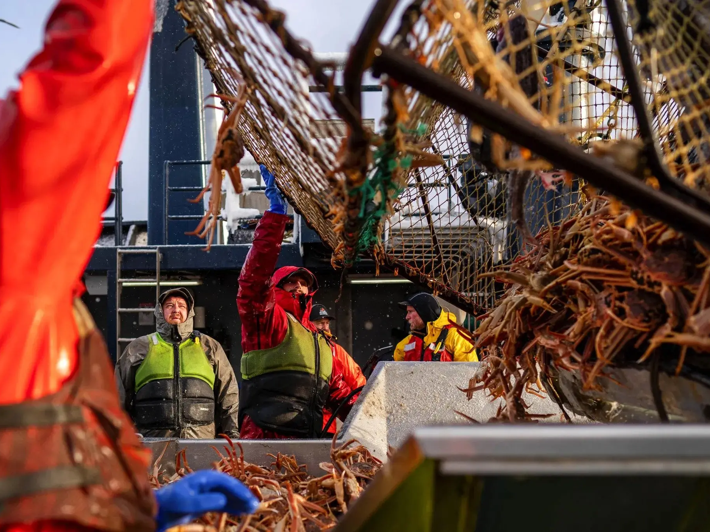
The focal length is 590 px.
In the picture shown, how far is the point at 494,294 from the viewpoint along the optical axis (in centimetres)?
319

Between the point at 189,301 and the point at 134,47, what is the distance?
441 cm

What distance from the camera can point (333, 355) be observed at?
5065mm

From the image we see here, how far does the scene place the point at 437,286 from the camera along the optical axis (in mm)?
3187

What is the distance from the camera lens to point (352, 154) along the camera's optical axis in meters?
1.20

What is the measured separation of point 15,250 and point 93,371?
256 mm

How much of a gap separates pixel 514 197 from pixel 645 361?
507 mm

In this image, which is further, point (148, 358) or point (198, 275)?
point (198, 275)

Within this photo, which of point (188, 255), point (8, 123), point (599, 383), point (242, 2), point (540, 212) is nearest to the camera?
point (8, 123)

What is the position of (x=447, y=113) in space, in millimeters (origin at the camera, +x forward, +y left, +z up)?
(2626, -408, 672)

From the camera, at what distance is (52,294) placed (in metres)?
1.09

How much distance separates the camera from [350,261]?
2443 mm

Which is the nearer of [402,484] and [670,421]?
[402,484]

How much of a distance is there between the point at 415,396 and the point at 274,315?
151 centimetres

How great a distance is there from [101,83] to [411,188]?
208 centimetres

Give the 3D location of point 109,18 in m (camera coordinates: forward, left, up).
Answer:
(1.04, 0.43, 0.43)

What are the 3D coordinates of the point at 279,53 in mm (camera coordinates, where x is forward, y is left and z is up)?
(1346, 170, 481)

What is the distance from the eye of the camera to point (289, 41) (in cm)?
117

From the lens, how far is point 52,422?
0.99 m

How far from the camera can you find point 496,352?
6.59ft

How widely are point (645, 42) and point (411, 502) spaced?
1163 mm

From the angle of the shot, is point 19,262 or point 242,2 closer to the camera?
point 19,262

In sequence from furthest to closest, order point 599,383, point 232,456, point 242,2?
point 232,456, point 599,383, point 242,2
